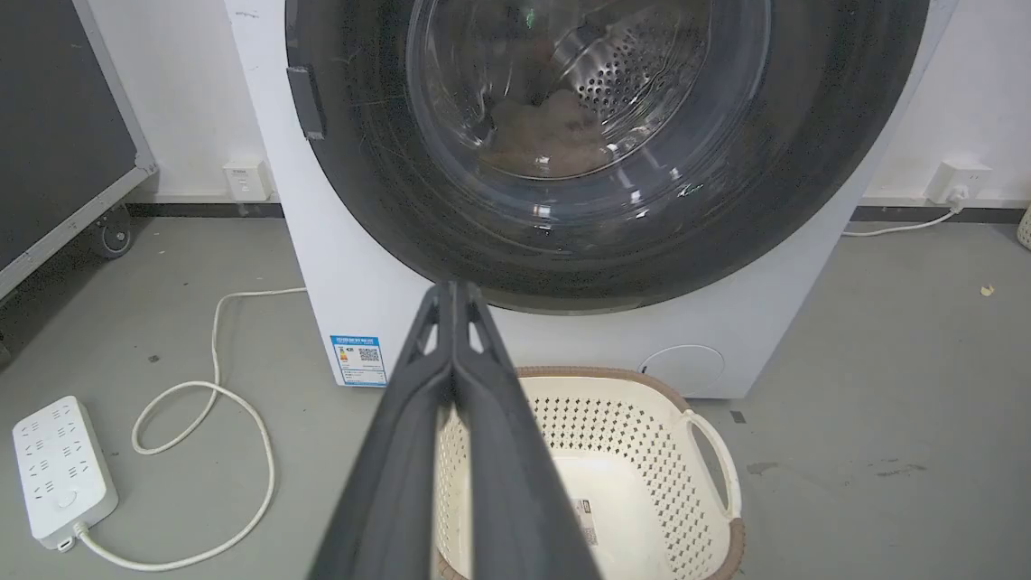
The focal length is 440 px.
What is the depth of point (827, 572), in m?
0.481
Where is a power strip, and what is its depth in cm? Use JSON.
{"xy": [60, 473], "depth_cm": 58.3}
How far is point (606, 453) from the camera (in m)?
0.591
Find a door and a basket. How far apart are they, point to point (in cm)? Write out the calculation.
Door: at (372, 181), depth ≈ 42.6 cm
Basket: at (606, 377), depth ≈ 53.5 cm
Difference in the image plane ≈ 33.9 cm
Depth difference = 53.5 − 42.6 = 10.9 cm
Straight-line distance = √(difference in the image plane² + depth difference²) = √(33.9² + 10.9²) = 35.6 cm
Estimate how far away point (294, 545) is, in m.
0.531
